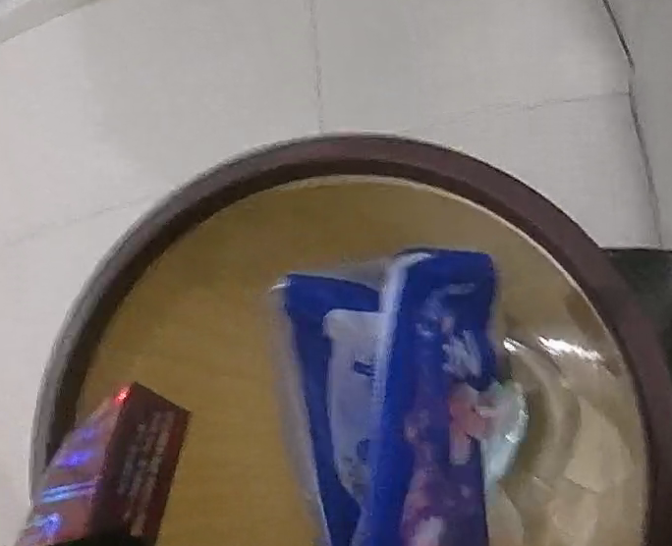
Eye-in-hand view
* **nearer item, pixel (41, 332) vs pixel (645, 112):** pixel (645, 112)
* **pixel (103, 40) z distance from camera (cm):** 99.7
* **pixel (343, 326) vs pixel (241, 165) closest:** pixel (343, 326)
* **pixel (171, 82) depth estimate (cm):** 93.4
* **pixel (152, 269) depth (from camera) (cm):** 29.2
